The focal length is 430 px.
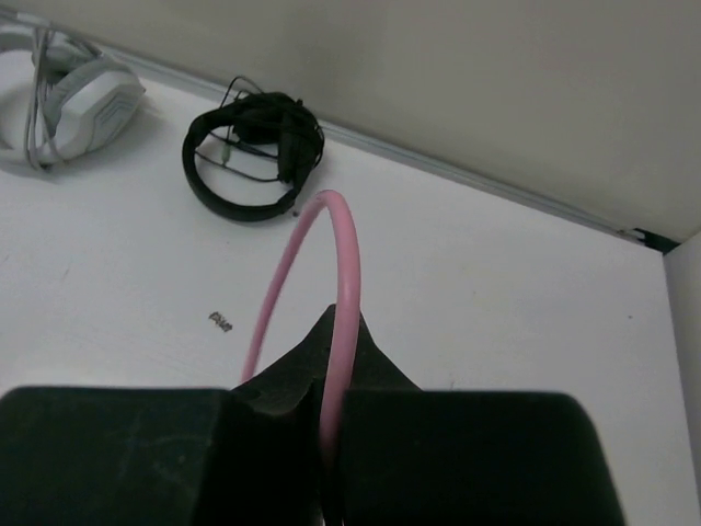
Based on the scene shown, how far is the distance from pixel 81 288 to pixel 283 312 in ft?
0.70

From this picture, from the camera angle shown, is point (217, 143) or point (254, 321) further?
point (217, 143)

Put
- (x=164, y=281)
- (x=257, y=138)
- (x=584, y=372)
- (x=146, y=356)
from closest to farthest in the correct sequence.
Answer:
(x=146, y=356) → (x=164, y=281) → (x=584, y=372) → (x=257, y=138)

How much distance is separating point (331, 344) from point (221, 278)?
1.351 ft

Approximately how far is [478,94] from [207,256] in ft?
1.29

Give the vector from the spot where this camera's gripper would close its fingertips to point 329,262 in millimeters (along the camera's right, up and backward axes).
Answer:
(-32, 16, -375)

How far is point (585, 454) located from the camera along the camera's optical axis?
3.1 centimetres

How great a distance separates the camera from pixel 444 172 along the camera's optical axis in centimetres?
64.0

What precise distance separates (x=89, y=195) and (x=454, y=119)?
47.6cm

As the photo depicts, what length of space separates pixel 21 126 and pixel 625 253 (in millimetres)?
836

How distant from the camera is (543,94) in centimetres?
52.4

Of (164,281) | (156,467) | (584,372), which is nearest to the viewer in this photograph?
(156,467)

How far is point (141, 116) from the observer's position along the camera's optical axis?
0.58m

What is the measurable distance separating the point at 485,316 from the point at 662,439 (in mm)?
240

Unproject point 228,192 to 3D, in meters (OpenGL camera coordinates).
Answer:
(-0.168, 0.086, -0.548)

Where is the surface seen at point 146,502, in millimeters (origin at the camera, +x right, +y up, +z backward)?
(-14, -16, -29)

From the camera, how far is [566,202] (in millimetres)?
657

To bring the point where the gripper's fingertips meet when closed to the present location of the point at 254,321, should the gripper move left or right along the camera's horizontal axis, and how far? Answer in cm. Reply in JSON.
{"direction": "left", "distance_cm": 11.0}

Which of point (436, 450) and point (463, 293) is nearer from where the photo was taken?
point (436, 450)

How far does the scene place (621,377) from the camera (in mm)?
518

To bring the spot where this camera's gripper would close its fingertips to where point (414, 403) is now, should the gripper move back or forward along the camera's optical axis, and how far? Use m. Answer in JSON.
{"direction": "back", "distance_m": 0.116}

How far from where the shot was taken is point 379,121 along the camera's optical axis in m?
0.63

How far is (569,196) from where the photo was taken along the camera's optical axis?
0.65m

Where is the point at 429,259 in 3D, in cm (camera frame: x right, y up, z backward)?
(8.9, 0.1, -55.5)

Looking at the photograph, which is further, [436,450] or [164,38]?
[164,38]

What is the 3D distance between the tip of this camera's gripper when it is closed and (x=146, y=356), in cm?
36.0

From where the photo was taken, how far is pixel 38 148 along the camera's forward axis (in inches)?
18.95
